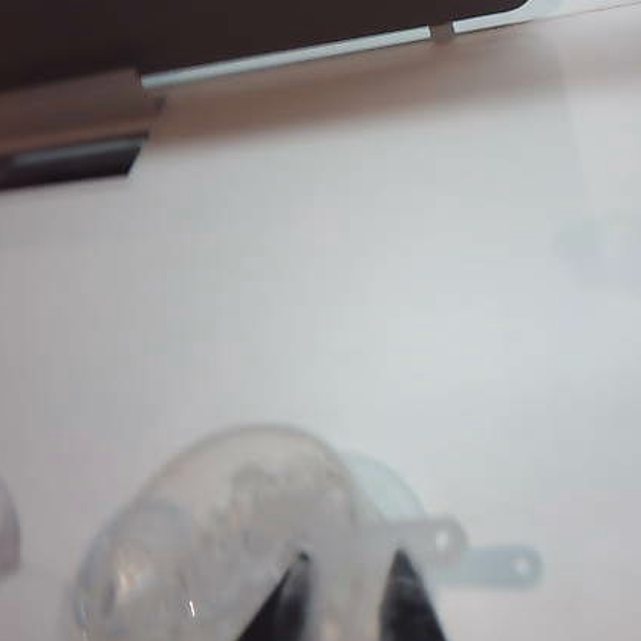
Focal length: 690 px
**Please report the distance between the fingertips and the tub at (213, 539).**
approximately 0.342 meters

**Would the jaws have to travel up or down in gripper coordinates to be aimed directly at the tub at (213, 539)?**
down

